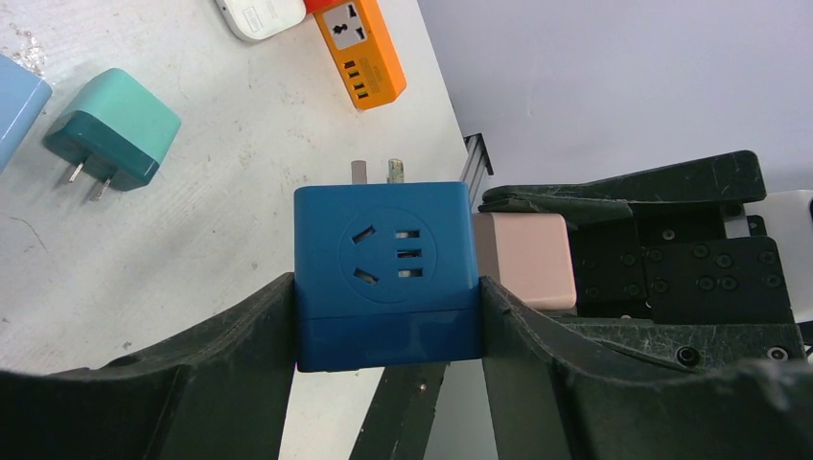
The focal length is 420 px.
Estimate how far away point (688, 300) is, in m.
0.188
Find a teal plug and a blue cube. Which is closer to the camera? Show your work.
Teal plug: pixel (115, 129), depth: about 19.2 cm
Blue cube: pixel (386, 273), depth: about 12.6 cm
Depths: 12.6 < 19.2
Closer to the camera: blue cube
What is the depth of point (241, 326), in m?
0.095
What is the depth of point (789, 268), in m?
0.176
